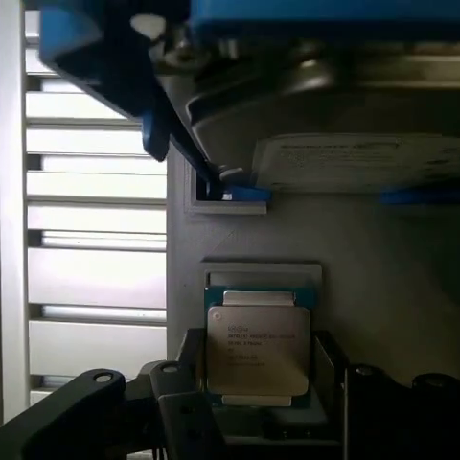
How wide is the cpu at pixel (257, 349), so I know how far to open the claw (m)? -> 0.038 meters or so.
